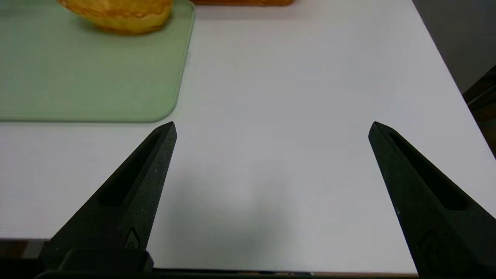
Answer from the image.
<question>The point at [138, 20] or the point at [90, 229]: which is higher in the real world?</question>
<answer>The point at [90, 229].</answer>
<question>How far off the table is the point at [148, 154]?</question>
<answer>18.5 centimetres.</answer>
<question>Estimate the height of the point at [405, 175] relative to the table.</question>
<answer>18.7 centimetres.</answer>
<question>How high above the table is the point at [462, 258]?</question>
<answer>20.0 centimetres.</answer>
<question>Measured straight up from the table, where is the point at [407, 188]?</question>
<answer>18.6 centimetres.</answer>
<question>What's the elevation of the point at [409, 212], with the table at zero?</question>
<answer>18.3 centimetres.</answer>
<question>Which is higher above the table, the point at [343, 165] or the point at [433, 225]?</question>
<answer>The point at [433, 225].</answer>
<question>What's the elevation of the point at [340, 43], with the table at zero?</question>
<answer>0.0 centimetres.</answer>
